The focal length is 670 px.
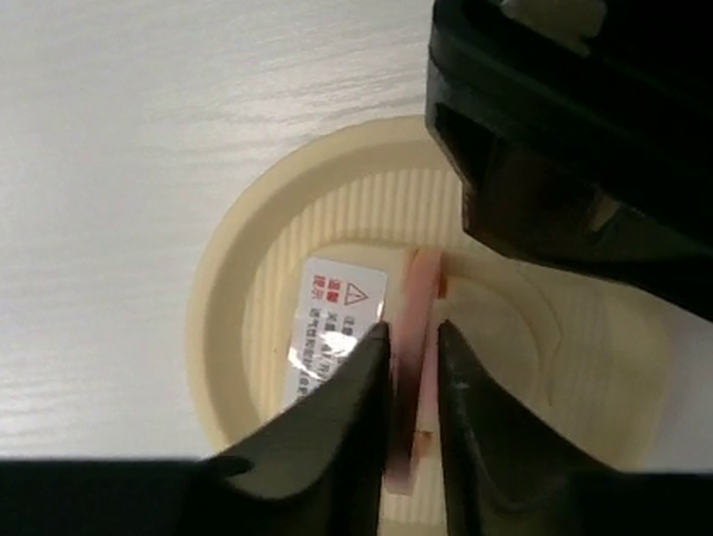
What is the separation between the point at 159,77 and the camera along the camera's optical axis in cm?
17.5

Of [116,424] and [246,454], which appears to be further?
[116,424]

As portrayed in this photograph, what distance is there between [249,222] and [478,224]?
5.7 cm

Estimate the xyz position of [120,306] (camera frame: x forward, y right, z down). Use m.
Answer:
(0.189, -0.064, 0.010)

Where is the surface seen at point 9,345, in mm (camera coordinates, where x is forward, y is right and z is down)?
(198, -97, 22)

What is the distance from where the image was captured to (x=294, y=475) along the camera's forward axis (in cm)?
7.4

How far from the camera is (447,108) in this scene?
3.13 inches

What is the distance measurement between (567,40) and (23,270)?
0.570 ft

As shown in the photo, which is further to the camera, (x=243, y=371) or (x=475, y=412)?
(x=243, y=371)

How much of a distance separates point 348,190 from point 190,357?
57 mm

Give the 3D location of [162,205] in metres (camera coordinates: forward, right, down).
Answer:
(0.181, -0.050, -0.016)

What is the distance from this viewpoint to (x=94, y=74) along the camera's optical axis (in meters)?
0.178

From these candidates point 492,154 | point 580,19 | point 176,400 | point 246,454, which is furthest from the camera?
point 176,400

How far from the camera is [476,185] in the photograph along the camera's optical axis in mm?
115

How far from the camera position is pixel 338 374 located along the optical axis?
115mm

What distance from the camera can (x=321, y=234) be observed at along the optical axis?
16.4 cm

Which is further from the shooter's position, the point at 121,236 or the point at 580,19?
the point at 121,236

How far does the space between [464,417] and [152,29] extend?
131mm

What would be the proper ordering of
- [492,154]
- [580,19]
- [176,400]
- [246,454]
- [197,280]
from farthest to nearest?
[176,400], [197,280], [492,154], [246,454], [580,19]

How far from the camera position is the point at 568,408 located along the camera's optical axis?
0.161 m

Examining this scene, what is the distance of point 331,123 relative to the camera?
0.168 m

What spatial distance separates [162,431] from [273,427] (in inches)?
4.46

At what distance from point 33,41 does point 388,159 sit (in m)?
0.100
